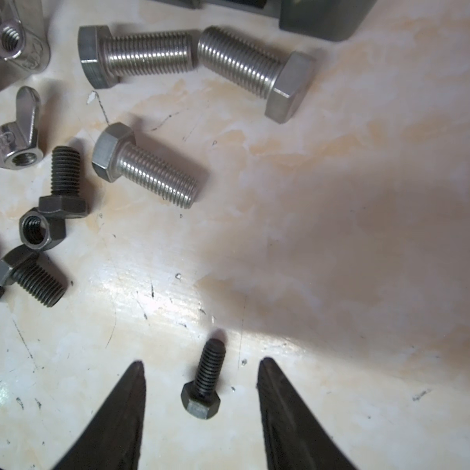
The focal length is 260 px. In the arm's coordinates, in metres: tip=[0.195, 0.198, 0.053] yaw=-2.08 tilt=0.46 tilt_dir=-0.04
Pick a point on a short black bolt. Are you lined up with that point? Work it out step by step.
Short black bolt: pixel (203, 382)
Going straight down, the gripper lands at: (224, 326)
Gap right in the image: about -0.009 m
Gap up in the image: about -0.023 m
Image right, in the arm's axes = (cos(yaw), sin(yaw)) = (cos(-2.08), sin(-2.08)) = (-0.487, -0.873)
Image up, in the arm's axes = (-sin(yaw), cos(yaw)) = (0.873, -0.487)
Move = gap right * image right + gap up * image up = -0.009 * (-0.487, -0.873) + (-0.023) * (0.873, -0.487) = (-0.016, 0.019) m
Goal = tip + move = (0.195, 0.198) + (-0.016, 0.019) = (0.179, 0.217) m
Distance to move = sqrt((-0.016)^2 + 0.019^2) = 0.025 m
Lined up (within 0.02 m)? 0.025 >= 0.02, so no
